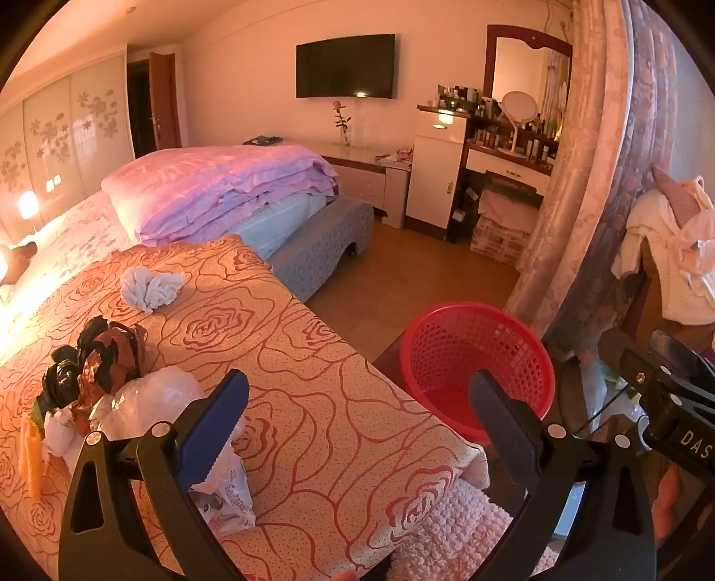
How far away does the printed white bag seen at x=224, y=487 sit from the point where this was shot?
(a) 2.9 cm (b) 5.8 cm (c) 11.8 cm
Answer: c
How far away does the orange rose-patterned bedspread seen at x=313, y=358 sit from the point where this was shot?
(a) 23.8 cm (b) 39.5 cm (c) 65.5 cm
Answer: a
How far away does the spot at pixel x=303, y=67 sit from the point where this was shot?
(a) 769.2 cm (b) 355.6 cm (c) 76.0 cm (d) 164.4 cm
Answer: d
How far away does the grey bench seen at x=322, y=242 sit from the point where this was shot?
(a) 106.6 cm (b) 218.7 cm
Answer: a
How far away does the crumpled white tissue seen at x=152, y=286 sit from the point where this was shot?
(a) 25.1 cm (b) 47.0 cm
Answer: a
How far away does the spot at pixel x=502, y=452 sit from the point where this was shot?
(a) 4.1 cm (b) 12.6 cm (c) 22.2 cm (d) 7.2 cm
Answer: d
